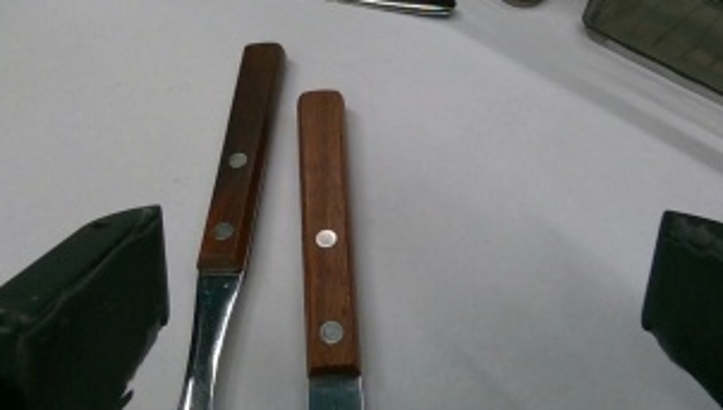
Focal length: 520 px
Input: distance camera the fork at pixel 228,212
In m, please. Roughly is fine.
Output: Approx. 0.15 m.
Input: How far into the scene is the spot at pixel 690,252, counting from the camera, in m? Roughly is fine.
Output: Approx. 0.08 m.
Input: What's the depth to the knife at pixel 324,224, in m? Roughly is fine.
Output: Approx. 0.15 m.
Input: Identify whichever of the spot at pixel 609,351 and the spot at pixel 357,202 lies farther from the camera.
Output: The spot at pixel 357,202.
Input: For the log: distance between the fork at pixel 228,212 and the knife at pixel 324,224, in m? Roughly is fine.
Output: Approx. 0.03 m.
